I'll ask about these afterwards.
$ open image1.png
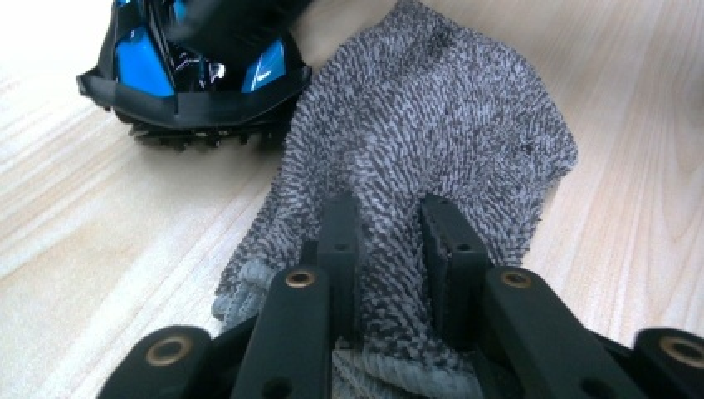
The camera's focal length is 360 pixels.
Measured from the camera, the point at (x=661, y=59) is 217 millimeters away.
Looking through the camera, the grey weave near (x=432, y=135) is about 99 millimeters away.
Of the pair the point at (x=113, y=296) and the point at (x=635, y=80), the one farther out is the point at (x=635, y=80).
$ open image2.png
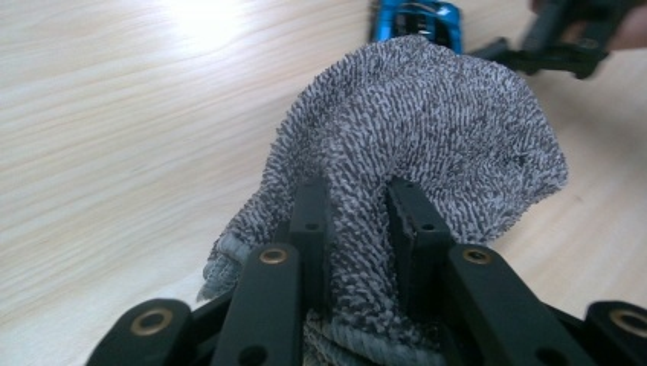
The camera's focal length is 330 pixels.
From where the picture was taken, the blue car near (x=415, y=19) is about 219 millimeters away.
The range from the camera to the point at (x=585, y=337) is 57 millimeters.
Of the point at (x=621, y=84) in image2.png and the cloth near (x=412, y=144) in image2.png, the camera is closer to the cloth near (x=412, y=144) in image2.png.
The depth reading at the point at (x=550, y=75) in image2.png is 274 millimeters.
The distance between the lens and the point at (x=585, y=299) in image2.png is 181 millimeters.
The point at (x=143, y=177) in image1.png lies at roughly 129 millimeters from the camera.
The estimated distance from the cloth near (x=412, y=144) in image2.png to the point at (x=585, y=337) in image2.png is 58 millimeters.
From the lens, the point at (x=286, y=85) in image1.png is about 118 millimeters away.
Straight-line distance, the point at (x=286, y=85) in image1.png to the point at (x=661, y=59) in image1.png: 237 millimeters.
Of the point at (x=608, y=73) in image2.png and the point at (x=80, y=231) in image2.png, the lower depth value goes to the point at (x=80, y=231) in image2.png.
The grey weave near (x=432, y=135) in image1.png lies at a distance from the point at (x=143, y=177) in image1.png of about 102 millimeters.
